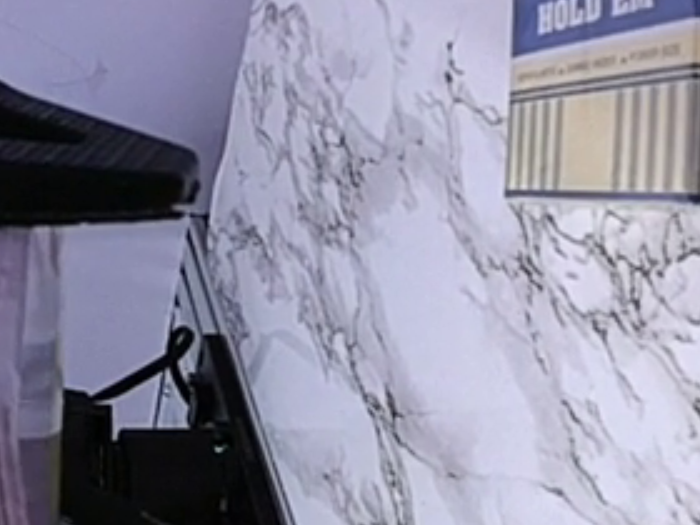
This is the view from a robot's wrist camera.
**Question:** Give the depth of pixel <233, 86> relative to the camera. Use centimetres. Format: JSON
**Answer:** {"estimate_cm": 51.6}

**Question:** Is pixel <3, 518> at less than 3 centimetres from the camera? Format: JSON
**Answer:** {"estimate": false}

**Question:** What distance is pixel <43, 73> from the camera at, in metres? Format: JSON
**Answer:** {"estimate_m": 0.525}

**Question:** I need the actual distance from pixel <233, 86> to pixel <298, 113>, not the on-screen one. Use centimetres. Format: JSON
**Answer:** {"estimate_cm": 12.2}

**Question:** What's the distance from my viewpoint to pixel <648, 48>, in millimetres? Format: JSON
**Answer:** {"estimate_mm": 158}

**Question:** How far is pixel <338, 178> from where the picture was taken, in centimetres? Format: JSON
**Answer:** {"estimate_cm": 35.8}

